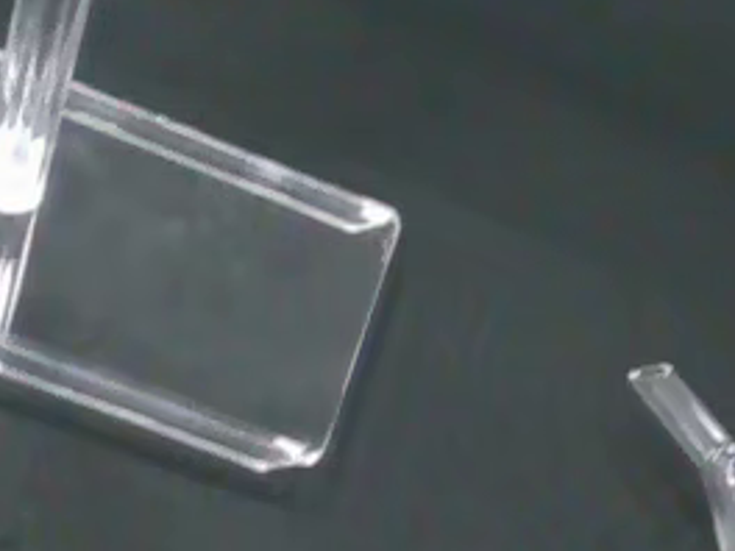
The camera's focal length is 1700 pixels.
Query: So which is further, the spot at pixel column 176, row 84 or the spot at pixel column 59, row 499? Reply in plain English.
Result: The spot at pixel column 176, row 84, I'd say.
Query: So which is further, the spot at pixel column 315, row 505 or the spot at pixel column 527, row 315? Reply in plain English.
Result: The spot at pixel column 527, row 315, I'd say.
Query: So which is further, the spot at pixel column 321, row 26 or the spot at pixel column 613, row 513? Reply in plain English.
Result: The spot at pixel column 321, row 26, I'd say.
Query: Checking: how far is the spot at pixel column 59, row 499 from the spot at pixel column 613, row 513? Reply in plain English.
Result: Best guess: 14.5 centimeters.
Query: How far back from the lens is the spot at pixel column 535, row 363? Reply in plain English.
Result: Roughly 48.1 centimeters.
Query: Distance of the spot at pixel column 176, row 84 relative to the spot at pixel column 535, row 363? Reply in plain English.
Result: They're about 13.5 centimeters apart.
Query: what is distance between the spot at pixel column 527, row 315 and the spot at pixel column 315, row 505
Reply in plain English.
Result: The distance is about 9.9 centimeters.
